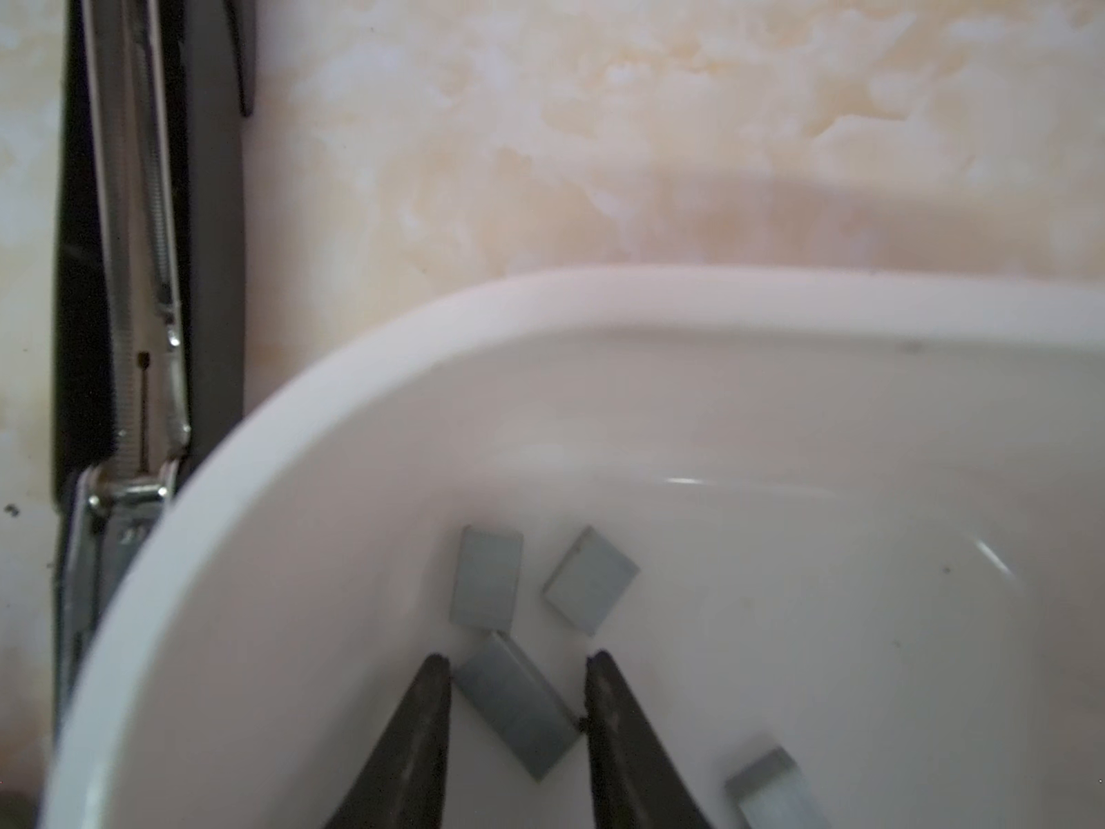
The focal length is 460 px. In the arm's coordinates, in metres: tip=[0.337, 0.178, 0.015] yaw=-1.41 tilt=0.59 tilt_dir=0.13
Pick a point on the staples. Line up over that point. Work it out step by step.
Staples: pixel (516, 707)
Going straight down, the gripper lands at: (509, 671)
Offset right in the picture: about 0.002 m
Offset up in the picture: about -0.006 m
Picture right, in the arm's axes = (cos(yaw), sin(yaw)) = (cos(-1.41), sin(-1.41)) = (0.160, -0.987)
Picture up, in the arm's axes = (-sin(yaw), cos(yaw)) = (0.987, 0.160)
Move = offset right * picture right + offset up * picture up = 0.002 * (0.160, -0.987) + (-0.006) * (0.987, 0.160) = (-0.006, -0.003) m
New position = tip + move = (0.337, 0.178) + (-0.006, -0.003) = (0.331, 0.175) m
Distance to move = sqrt((-0.006)^2 + (-0.003)^2) = 0.007 m
Already lined up (within 0.02 m)? 0.007 < 0.02, so yes
